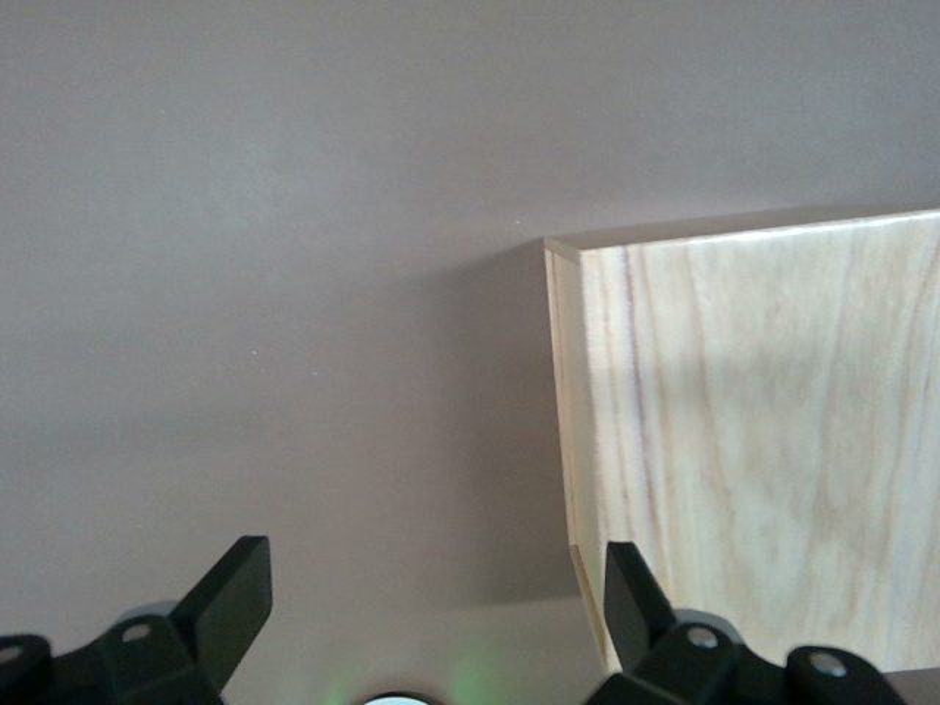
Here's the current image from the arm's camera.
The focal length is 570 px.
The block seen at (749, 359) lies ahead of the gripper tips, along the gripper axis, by 214 mm.
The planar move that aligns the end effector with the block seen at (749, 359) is 191 mm right and 43 mm up.
